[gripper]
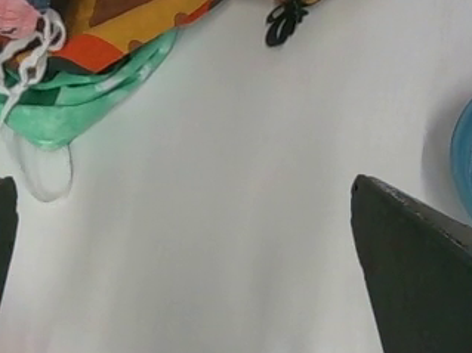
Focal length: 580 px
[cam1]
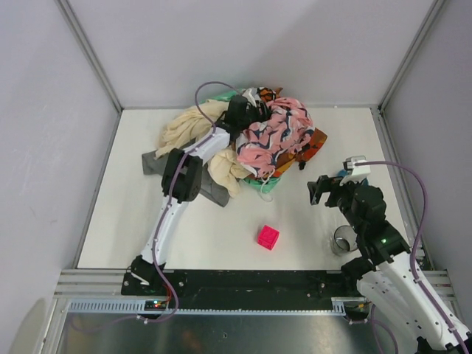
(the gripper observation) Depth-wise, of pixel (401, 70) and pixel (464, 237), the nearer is pixel (464, 237).
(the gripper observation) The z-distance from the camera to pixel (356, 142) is thirty-six centimetres.
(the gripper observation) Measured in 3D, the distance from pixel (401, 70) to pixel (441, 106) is three centimetres.
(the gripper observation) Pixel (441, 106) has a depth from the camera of thirty-six centimetres.
